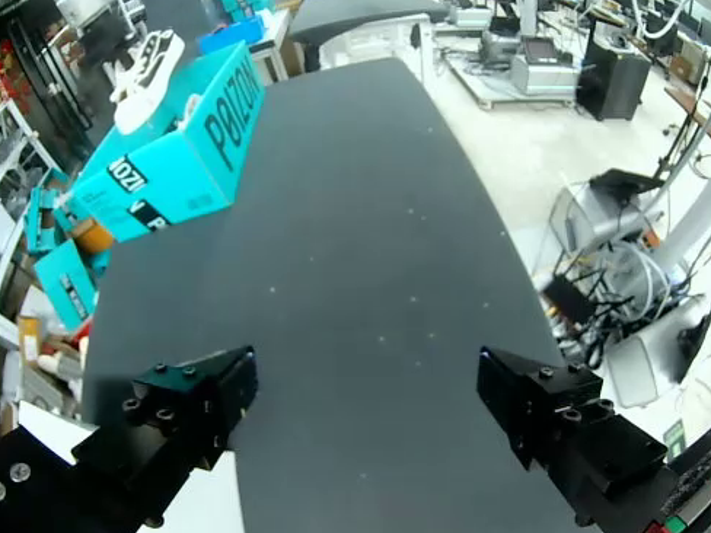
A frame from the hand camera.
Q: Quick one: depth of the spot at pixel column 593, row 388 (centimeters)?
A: 6.0cm.
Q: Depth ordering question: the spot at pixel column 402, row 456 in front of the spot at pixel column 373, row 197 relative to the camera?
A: yes
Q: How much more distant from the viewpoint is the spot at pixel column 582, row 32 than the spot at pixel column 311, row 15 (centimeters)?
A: The gap is 92.2cm.
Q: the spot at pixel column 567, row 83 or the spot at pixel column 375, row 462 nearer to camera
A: Looks like the spot at pixel column 375, row 462.
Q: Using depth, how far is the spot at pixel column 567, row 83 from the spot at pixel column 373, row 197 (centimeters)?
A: Somewhere around 195.8cm.
